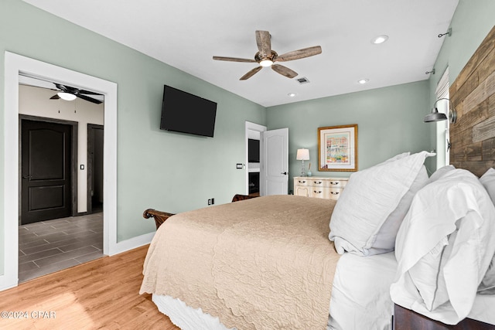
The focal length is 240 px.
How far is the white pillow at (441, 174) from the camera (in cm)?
130.5
